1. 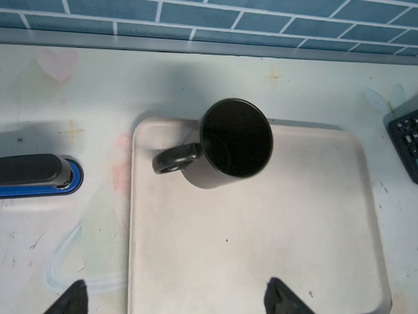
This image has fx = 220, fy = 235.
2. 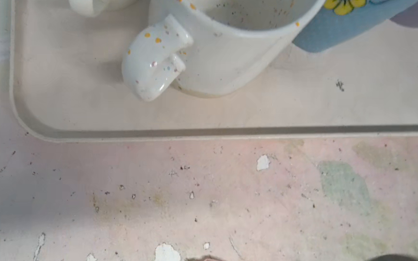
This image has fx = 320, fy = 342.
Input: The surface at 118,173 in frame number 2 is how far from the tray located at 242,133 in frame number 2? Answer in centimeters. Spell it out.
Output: ten centimetres
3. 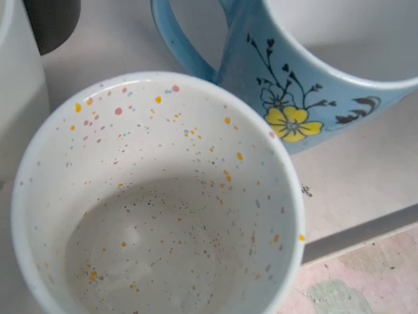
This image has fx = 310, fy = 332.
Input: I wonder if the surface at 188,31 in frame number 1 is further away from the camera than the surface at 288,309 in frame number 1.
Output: yep
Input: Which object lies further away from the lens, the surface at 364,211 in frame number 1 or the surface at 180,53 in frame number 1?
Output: the surface at 364,211 in frame number 1
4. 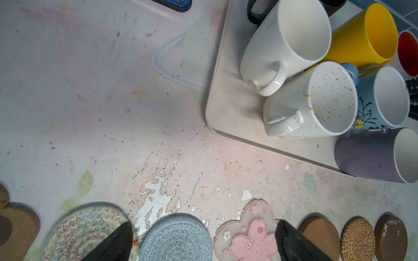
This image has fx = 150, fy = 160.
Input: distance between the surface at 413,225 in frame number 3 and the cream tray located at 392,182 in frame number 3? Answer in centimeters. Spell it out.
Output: three centimetres
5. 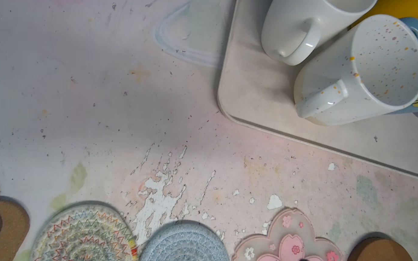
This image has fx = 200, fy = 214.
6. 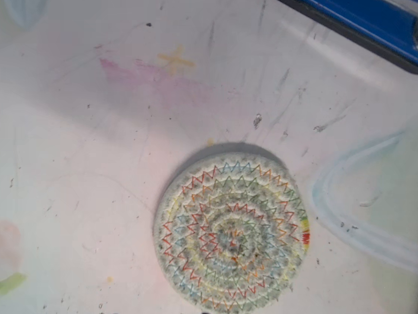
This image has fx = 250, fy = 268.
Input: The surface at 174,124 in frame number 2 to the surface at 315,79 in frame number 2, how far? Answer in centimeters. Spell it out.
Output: twelve centimetres
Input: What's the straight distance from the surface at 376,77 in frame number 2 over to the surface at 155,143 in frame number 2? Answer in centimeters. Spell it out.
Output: nineteen centimetres
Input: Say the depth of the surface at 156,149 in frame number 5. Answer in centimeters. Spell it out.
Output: twenty-four centimetres
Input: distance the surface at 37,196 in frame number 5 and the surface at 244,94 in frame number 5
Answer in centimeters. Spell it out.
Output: twenty-seven centimetres
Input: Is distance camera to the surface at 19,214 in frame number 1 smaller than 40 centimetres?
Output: yep
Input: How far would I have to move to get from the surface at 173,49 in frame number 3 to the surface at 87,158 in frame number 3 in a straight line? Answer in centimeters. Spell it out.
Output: nine centimetres
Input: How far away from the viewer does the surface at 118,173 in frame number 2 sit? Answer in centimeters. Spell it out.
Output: twenty-three centimetres
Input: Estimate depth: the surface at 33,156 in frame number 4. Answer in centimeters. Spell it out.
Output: eighteen centimetres
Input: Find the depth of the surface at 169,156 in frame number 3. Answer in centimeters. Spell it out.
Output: thirteen centimetres
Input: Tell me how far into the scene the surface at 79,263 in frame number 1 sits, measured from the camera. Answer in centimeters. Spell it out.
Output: twenty-four centimetres
